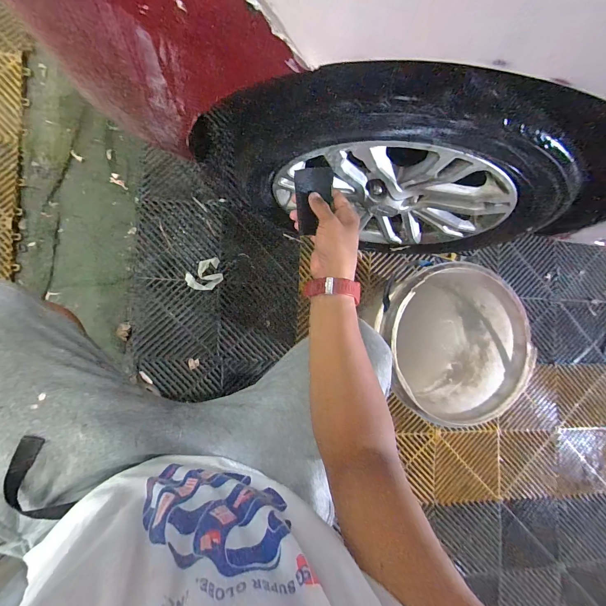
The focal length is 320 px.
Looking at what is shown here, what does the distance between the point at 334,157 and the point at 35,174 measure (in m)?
0.764

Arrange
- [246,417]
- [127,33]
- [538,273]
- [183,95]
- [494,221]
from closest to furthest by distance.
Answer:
[127,33] → [183,95] → [246,417] → [494,221] → [538,273]

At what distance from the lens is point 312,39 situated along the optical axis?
0.801 ft

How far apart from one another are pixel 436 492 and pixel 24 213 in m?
1.276

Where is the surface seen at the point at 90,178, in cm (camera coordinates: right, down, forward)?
(-52.2, -30.6, 78.5)

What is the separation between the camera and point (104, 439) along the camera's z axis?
1.423ft

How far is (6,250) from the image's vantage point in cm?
74.9

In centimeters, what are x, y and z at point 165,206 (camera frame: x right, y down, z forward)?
(-34.5, -24.2, 80.0)

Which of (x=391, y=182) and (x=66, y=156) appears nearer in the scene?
(x=391, y=182)

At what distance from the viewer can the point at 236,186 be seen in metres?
0.798

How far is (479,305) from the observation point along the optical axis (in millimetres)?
695

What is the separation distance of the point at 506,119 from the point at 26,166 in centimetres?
97.9

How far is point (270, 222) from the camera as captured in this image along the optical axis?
0.817 m

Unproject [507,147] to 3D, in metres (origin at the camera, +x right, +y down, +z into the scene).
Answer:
(0.230, -0.175, 0.359)

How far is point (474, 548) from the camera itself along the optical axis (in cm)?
90.0

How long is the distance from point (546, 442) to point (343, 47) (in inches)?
46.76

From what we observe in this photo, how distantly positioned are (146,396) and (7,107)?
807 mm

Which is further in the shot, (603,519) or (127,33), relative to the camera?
(603,519)

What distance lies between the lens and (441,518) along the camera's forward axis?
879 mm

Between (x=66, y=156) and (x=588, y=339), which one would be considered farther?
(x=588, y=339)

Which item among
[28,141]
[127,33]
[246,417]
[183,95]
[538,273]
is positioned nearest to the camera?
[127,33]

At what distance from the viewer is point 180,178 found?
80.4 centimetres

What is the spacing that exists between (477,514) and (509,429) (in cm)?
25.7
